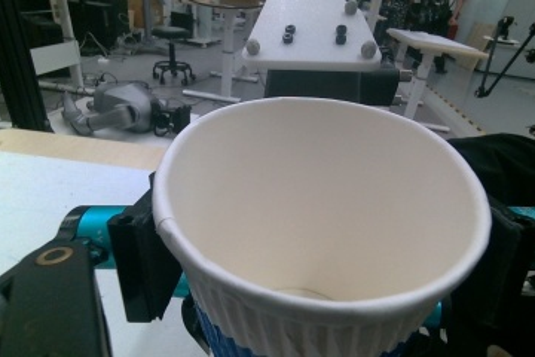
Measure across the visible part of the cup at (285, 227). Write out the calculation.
Real size: about 6.7 cm
Edges: (156, 227), (491, 227)
Size in the image = 491 - 156 = 335 px
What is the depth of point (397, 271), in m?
0.09
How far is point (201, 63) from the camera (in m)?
3.23
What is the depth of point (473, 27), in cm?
287.4
